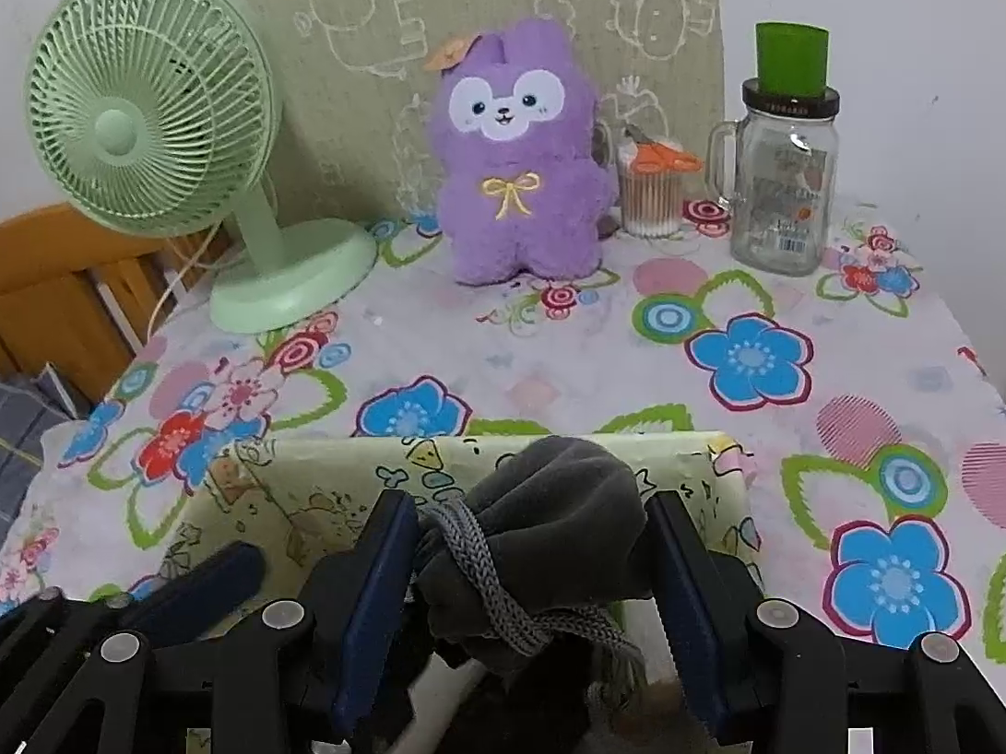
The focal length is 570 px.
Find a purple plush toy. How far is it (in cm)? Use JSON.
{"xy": [525, 194], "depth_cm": 40.4}
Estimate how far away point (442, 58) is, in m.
0.431
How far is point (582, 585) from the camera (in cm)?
10.2
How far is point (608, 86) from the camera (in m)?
0.465
